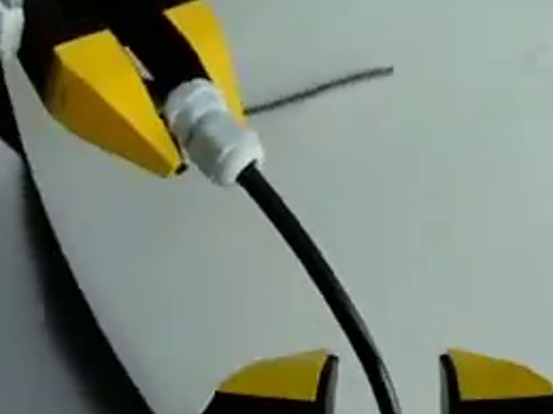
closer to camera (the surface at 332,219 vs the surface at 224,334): the surface at 224,334
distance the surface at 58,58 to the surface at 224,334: 0.220 metres
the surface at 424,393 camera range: 0.265 metres
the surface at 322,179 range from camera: 0.369 metres
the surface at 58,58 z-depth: 0.101 metres
